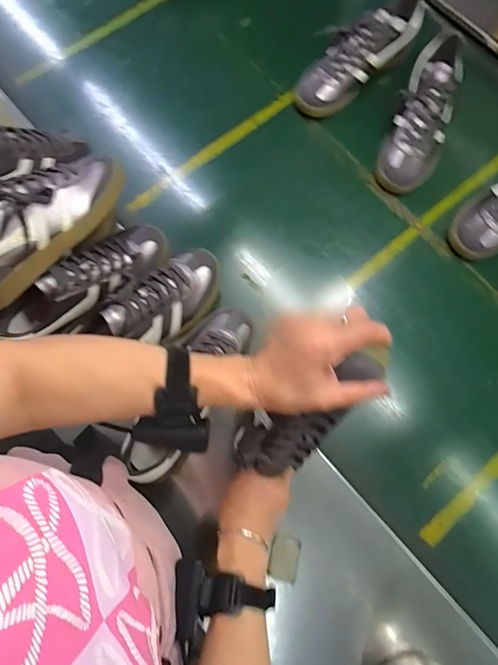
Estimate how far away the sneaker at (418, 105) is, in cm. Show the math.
Edges: (456, 34), (393, 193)
Real size parallel to the image plane ≈ 30.5 cm
Apparent size = √((456 − 393)² + (193 − 34)²) = 171 px
Focal length ≈ 390 px
Depth = focal length × real size ÷ apparent size = 390 × 30.5 ÷ 171 = 69.6 cm
